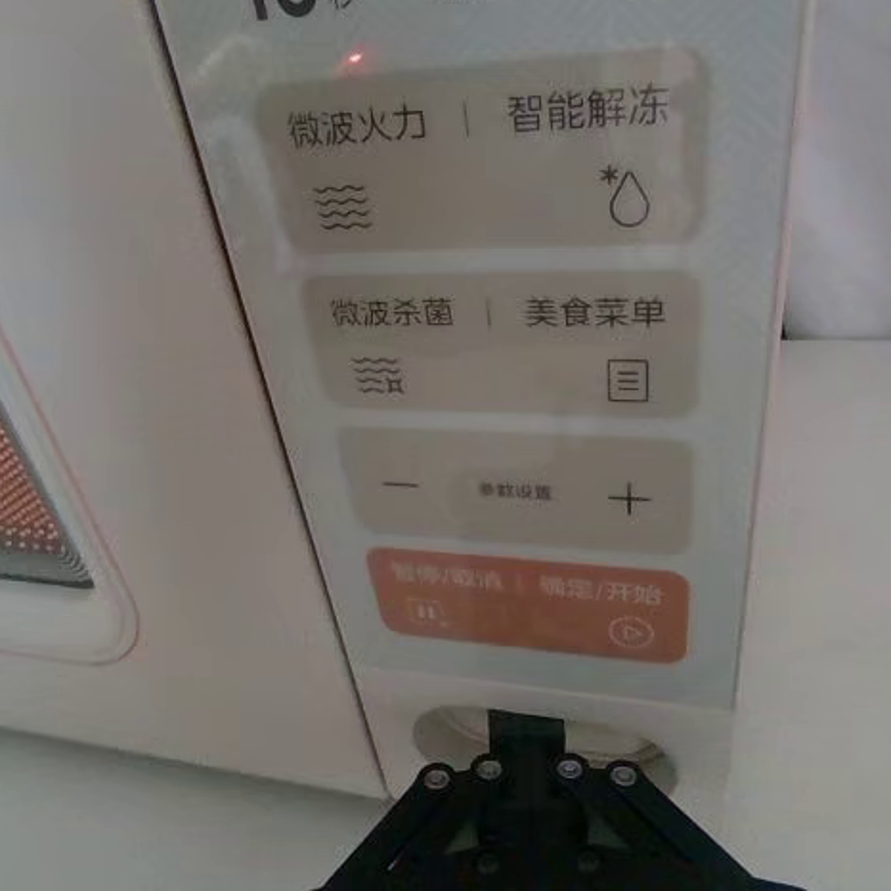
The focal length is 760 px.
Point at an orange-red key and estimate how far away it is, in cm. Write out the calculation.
Location: (524, 607)
Edges: (373, 588), (689, 620)
Apparent size = √((689 − 373)² + (620 − 588)²) = 318 px
True size ≈ 5.8 cm
Depth = focal length × true size / apparent size = 760 × 5.8 / 318 = 13.9 cm
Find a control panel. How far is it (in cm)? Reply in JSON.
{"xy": [505, 356], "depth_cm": 11.0}
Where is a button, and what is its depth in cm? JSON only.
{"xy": [534, 756], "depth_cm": 14.4}
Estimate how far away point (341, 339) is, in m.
0.115
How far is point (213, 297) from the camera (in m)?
0.118
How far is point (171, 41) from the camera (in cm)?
9.7
